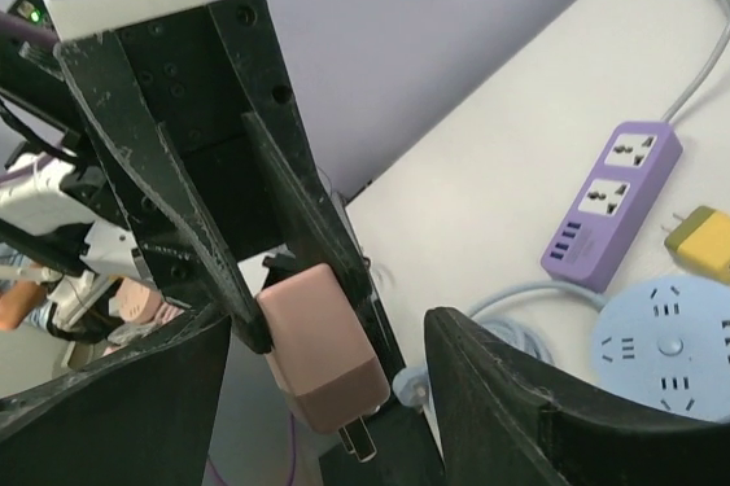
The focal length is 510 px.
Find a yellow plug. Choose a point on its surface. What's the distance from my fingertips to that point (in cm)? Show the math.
Where the fingertips would meet: at (325, 310), depth ≈ 14.9 cm
Yellow plug: at (709, 243), depth ≈ 35.9 cm
Ahead = object depth - fingertip depth = 35.9 - 14.9 = 21.0 cm
Right of the fingertips ≈ 27.1 cm
Down from the fingertips ≈ -2.1 cm
Distance = √(ahead² + right² + down²) = √(21.0² + 27.1² + (-2.1)²) = 34.3 cm
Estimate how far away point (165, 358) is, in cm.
9.6
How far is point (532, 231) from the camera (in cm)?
50.5
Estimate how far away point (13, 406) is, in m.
0.069
